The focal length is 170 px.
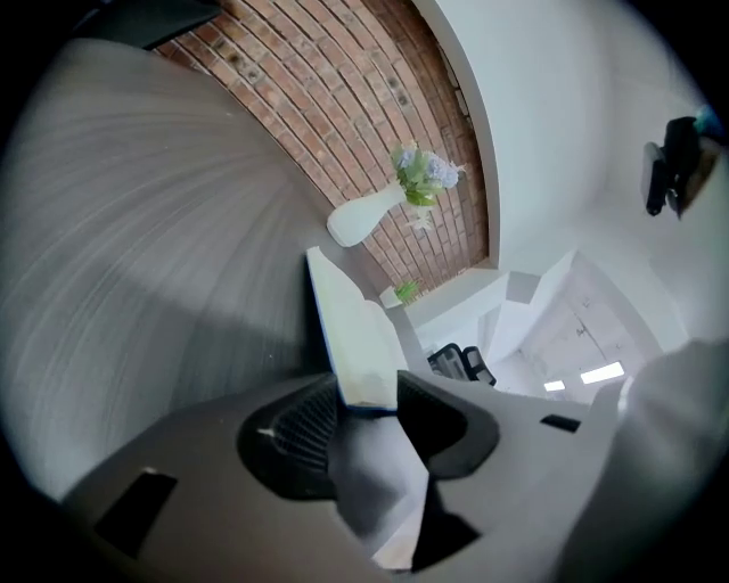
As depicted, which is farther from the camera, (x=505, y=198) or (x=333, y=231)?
(x=505, y=198)

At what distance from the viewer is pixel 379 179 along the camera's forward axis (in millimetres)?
624

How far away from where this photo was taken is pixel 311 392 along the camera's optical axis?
72mm

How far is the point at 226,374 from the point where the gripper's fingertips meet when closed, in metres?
0.094

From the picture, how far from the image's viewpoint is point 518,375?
3.679 metres

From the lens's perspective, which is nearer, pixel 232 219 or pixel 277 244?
pixel 232 219

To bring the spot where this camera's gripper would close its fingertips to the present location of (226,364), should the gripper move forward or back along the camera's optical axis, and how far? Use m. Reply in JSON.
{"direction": "back", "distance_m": 0.031}

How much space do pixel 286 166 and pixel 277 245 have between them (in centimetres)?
36.9

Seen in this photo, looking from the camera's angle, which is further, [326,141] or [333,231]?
[326,141]

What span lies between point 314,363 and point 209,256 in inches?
4.87

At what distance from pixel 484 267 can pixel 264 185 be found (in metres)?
1.336

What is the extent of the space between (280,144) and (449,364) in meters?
1.582

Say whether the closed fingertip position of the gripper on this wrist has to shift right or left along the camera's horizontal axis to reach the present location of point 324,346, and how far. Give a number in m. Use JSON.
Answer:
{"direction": "left", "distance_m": 0.052}

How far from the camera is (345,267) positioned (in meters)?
0.386

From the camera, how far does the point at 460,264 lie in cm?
111.0

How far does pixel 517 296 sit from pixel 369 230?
4.635 ft

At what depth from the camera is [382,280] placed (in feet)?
2.394

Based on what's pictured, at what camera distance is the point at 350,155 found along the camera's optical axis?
53.7 centimetres

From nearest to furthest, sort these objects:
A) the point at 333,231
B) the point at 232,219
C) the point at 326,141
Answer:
the point at 232,219 < the point at 333,231 < the point at 326,141

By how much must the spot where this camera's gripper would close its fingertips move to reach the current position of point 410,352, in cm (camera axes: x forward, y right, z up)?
(38.5, 12.5, -13.6)

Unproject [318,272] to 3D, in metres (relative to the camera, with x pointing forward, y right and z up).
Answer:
(0.197, -0.057, 0.020)

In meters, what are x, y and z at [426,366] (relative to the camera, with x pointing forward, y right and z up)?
(0.592, 0.223, -0.284)

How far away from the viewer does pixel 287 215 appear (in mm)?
254

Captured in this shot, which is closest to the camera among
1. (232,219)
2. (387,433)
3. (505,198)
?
(232,219)

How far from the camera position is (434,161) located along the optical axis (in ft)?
0.901

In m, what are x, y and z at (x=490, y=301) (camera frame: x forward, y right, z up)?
(1.183, 0.972, -0.088)

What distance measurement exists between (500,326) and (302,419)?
241.6 cm
